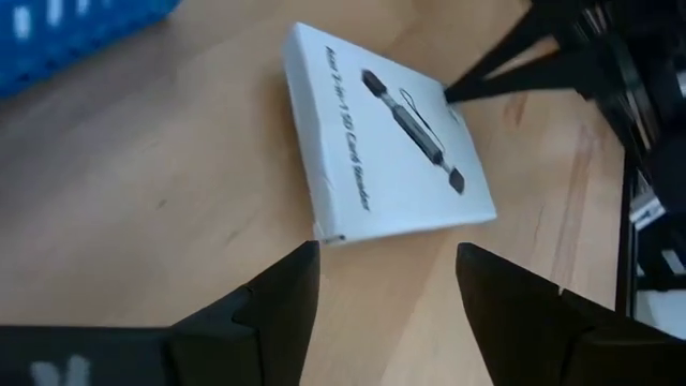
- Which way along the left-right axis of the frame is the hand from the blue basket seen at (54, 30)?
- Right
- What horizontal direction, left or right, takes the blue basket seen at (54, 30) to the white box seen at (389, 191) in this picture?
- Right
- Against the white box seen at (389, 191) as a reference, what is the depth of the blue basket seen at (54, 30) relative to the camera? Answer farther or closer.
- Closer
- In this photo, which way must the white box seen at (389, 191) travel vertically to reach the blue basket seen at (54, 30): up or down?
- Up
